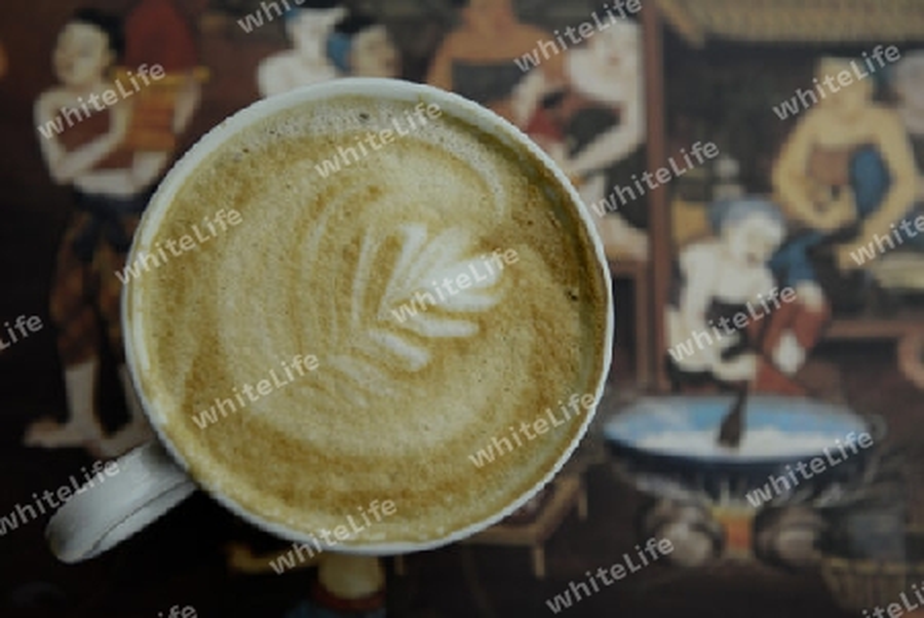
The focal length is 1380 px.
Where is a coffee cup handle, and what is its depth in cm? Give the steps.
Location: (118, 504)
Edges: (52, 549), (175, 465)
Size in pixels = sqrt((175 - 52)^2 + (549 - 465)^2) = 149 px
Actual size: about 2.9 cm
Distance from the camera = focal length * actual size / size in pixels = 1380 * 2.9 / 149 = 26.9 cm
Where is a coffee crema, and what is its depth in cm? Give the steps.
Location: (354, 327)
Edges: (136, 343), (604, 298)
Size in pixels = sqrt((604 - 136)^2 + (343 - 298)^2) = 470 px
Actual size: about 9.6 cm
Distance from the camera = focal length * actual size / size in pixels = 1380 * 9.6 / 470 = 28.2 cm
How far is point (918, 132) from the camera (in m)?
0.350
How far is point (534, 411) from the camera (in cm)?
28.4
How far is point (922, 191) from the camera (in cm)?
34.9
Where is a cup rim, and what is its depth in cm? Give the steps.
Location: (393, 95)
Edges: (315, 87), (413, 551)
Size in pixels = sqrt((413 - 315)^2 + (551 - 87)^2) = 474 px
Actual size: about 9.6 cm
Distance from the camera = focal length * actual size / size in pixels = 1380 * 9.6 / 474 = 27.9 cm
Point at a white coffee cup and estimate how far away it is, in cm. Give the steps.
Location: (163, 456)
Edges: (68, 559), (495, 116)
Size in pixels = sqrt((495 - 68)^2 + (559 - 116)^2) = 615 px
Actual size: about 12.0 cm
Distance from the camera = focal length * actual size / size in pixels = 1380 * 12.0 / 615 = 26.9 cm
